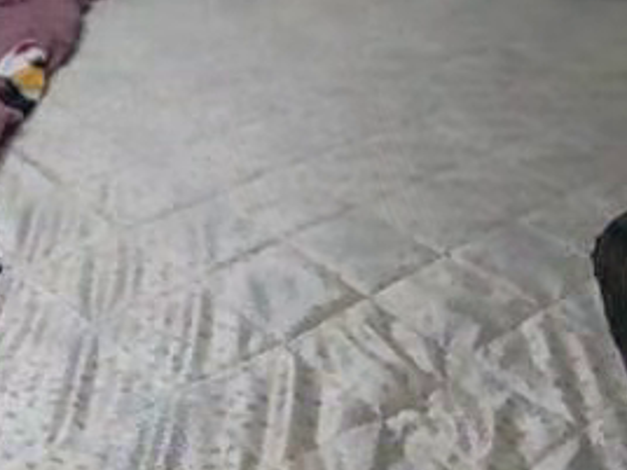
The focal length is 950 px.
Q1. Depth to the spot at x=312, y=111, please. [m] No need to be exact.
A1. 1.03 metres

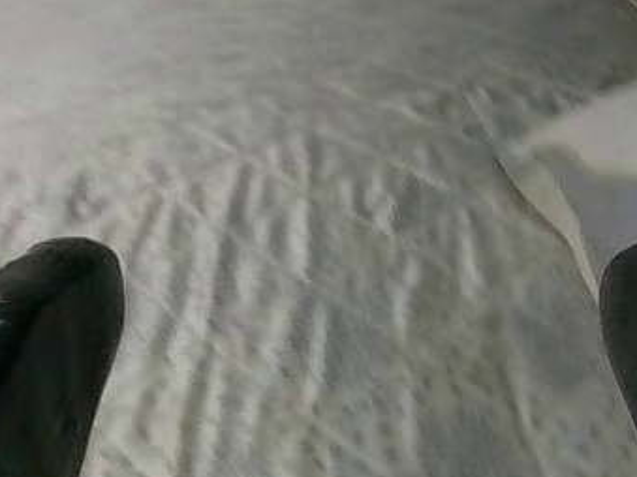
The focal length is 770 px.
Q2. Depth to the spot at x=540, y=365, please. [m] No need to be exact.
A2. 0.52 metres

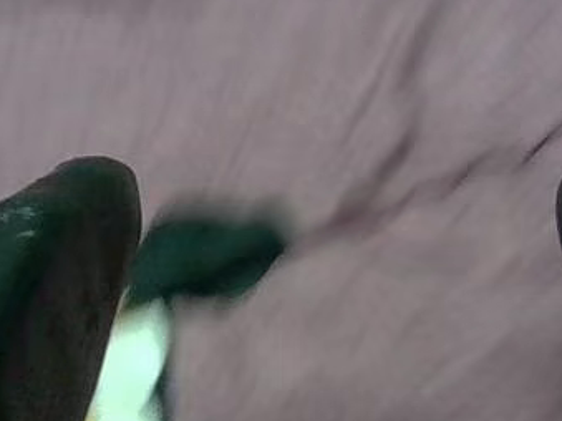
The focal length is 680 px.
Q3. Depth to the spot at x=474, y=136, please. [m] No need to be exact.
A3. 0.19 metres

